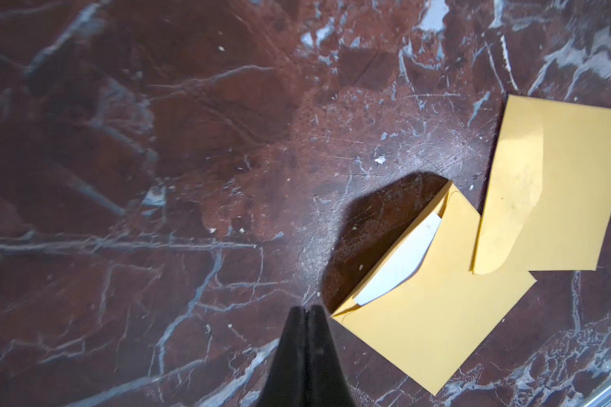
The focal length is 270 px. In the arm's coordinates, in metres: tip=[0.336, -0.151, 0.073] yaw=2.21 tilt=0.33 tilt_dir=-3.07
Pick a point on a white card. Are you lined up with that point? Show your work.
White card: pixel (397, 262)
Going straight down, the gripper lands at: (287, 241)
Offset right in the image ≈ 0.069 m
Offset up in the image ≈ -0.018 m
Image right, in the arm's axes = (cos(yaw), sin(yaw)) = (cos(2.21), sin(2.21)) = (-0.597, 0.803)
Image up, in the arm's axes = (-sin(yaw), cos(yaw)) = (-0.803, -0.597)
Move = offset right × image right + offset up × image up = 0.069 × (-0.597, 0.803) + (-0.018) × (-0.803, -0.597) = (-0.027, 0.066) m
Target = tip + move = (0.336, -0.151) + (-0.027, 0.066) = (0.309, -0.085) m
Distance to move = √((-0.027)² + 0.066²) = 0.071 m
Lined up (within 0.02 m)? 0.071 ≥ 0.02, so no
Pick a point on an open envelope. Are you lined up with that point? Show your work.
Open envelope: pixel (434, 303)
Going straight down, the gripper lands at: (287, 241)
Offset right in the image ≈ 0.101 m
Offset up in the image ≈ -0.052 m
Image right, in the arm's axes = (cos(yaw), sin(yaw)) = (cos(2.21), sin(2.21)) = (-0.597, 0.803)
Image up, in the arm's axes = (-sin(yaw), cos(yaw)) = (-0.803, -0.597)
Move = offset right × image right + offset up × image up = 0.101 × (-0.597, 0.803) + (-0.052) × (-0.803, -0.597) = (-0.019, 0.112) m
Target = tip + move = (0.336, -0.151) + (-0.019, 0.112) = (0.317, -0.039) m
Distance to move = √((-0.019)² + 0.112²) = 0.114 m
Lined up (within 0.02 m)? 0.114 ≥ 0.02, so no
